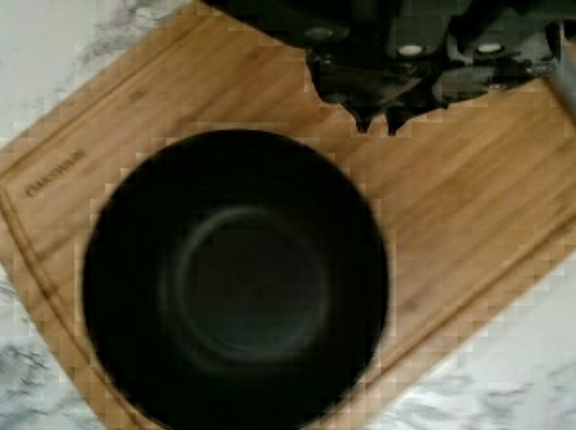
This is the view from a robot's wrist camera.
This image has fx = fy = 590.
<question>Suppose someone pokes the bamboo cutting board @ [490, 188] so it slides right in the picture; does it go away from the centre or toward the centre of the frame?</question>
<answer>Away from the centre.</answer>
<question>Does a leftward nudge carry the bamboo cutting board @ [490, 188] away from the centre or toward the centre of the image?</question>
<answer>Toward the centre.</answer>
